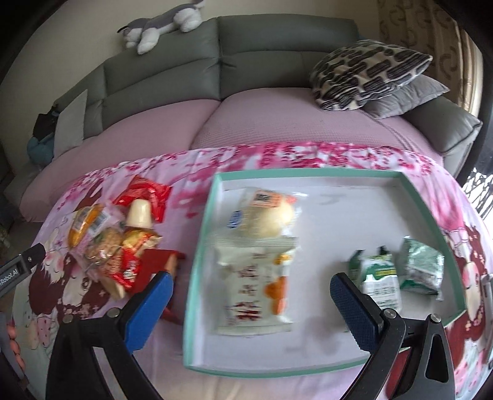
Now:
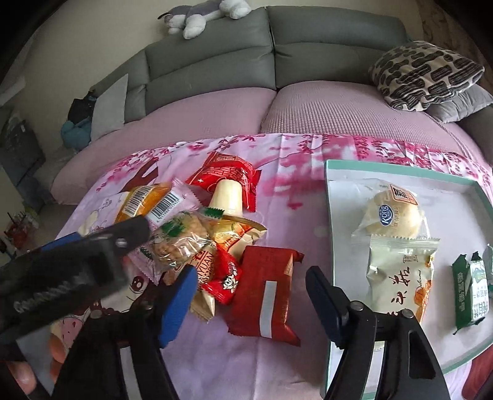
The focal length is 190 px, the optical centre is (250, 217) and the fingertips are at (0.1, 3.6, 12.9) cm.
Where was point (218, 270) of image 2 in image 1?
[122, 265]
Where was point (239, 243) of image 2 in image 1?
[143, 247]
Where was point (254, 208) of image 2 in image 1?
[162, 219]
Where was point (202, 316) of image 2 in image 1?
[115, 298]
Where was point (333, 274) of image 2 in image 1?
[192, 268]
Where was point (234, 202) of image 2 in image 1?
[143, 217]
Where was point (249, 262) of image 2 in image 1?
[144, 261]
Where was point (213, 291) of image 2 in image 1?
[120, 280]
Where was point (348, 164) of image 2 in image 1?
[238, 174]
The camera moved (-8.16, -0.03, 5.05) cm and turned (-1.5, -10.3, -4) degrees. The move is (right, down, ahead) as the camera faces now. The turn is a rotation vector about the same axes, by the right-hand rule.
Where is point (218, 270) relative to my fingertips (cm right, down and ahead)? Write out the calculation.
Same point in image 1: (122, 265)
Lens distortion: too large to triangulate
Estimated depth ≈ 13.2 cm
Right of the camera = (x - centre x) * depth / focal length = (218 - 250) * 13.2 / 190 = -2.2 cm
Down from the camera = (y - centre y) * depth / focal length = (270 - 217) * 13.2 / 190 = 3.7 cm
From the fingertips = (right, down, depth) - fingertips = (-2.2, 3.7, 13.2) - (0.1, 3.6, 12.9) = (-2.3, 0.1, 0.3) cm
Between the fingers? maybe
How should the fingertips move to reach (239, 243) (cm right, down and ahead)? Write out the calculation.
Same point in image 1: (143, 247)
Lens distortion: too large to triangulate
Estimated depth ≈ 16.5 cm
Right of the camera = (x - centre x) * depth / focal length = (239 - 250) * 16.5 / 190 = -1.0 cm
Down from the camera = (y - centre y) * depth / focal length = (243 - 217) * 16.5 / 190 = 2.3 cm
From the fingertips = (right, down, depth) - fingertips = (-1.0, 2.3, 16.5) - (0.1, 3.6, 12.9) = (-1.1, -1.3, 3.6) cm
Between the fingers? no
